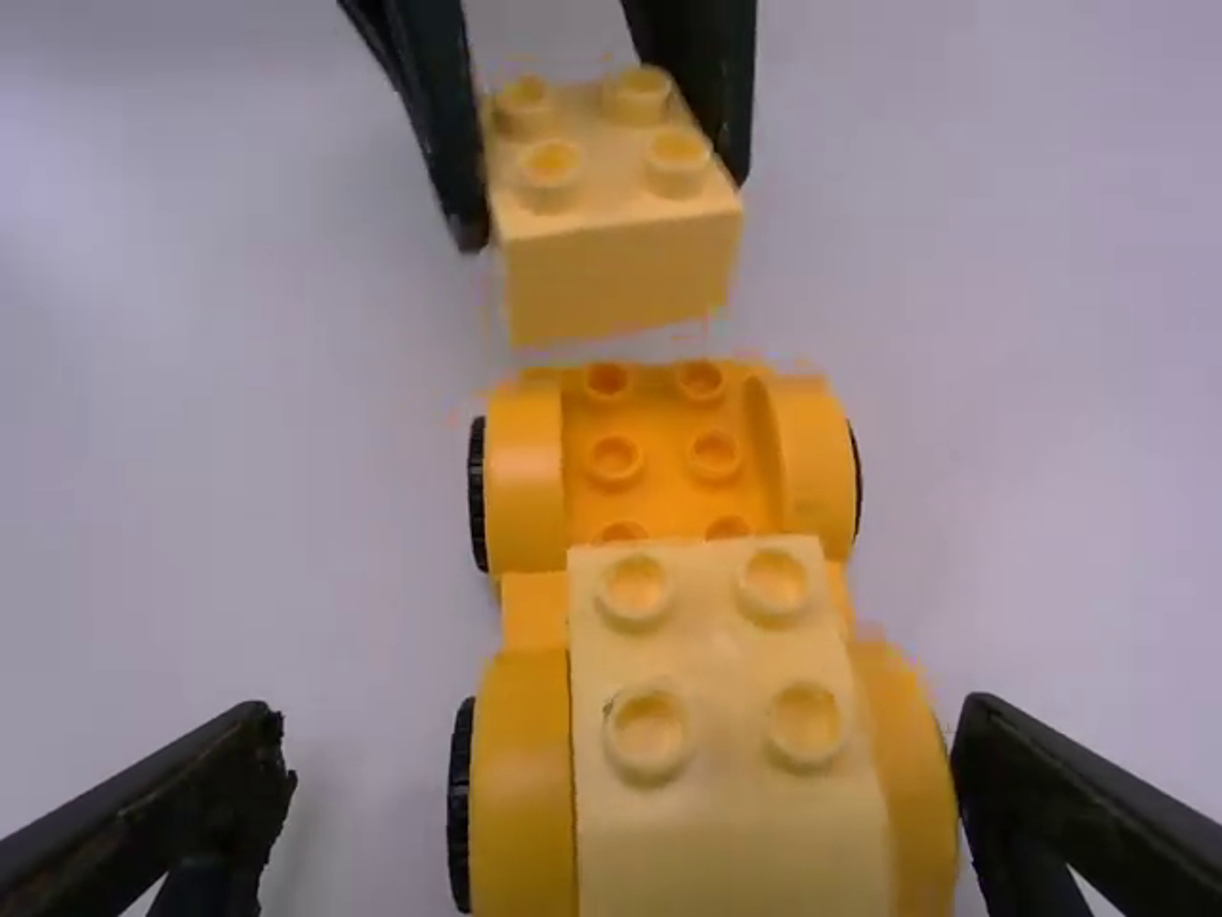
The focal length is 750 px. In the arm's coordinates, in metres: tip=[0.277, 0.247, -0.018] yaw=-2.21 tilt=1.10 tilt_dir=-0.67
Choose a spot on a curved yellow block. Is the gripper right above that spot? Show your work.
Curved yellow block: at (520, 835)
Spot straight below the gripper: (618, 741)
Error right in the picture ≈ -0.011 m
Error up in the picture ≈ -0.013 m
Picture right, in the arm's axes = (cos(yaw), sin(yaw)) = (cos(-2.21), sin(-2.21)) = (-0.597, -0.803)
Picture up, in the arm's axes = (-sin(yaw), cos(yaw)) = (0.803, -0.597)
Move = error right × picture right + error up × picture up = -0.011 × (-0.597, -0.803) + (-0.013) × (0.803, -0.597) = (-0.004, 0.017) m
Target = tip + move = (0.277, 0.247) + (-0.004, 0.017) = (0.273, 0.264) m
Length of the move = √((-0.004)² + 0.017²) = 0.017 m
Lined up (within 0.02 m)? 0.017 < 0.02, so yes
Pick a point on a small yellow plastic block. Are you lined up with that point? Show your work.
Small yellow plastic block: at (613, 199)
Spot straight below the gripper: (618, 741)
Error right in the picture ≈ -0.002 m
Error up in the picture ≈ 0.057 m
Picture right, in the arm's axes = (cos(yaw), sin(yaw)) = (cos(-2.21), sin(-2.21)) = (-0.597, -0.803)
Picture up, in the arm's axes = (-sin(yaw), cos(yaw)) = (0.803, -0.597)
Move = error right × picture right + error up × picture up = -0.002 × (-0.597, -0.803) + 0.057 × (0.803, -0.597) = (0.047, -0.032) m
Target = tip + move = (0.277, 0.247) + (0.047, -0.032) = (0.324, 0.215) m
Length of the move = √(0.047² + (-0.032)²) = 0.057 m
Lined up (within 0.02 m)? 0.057 ≥ 0.02, so no
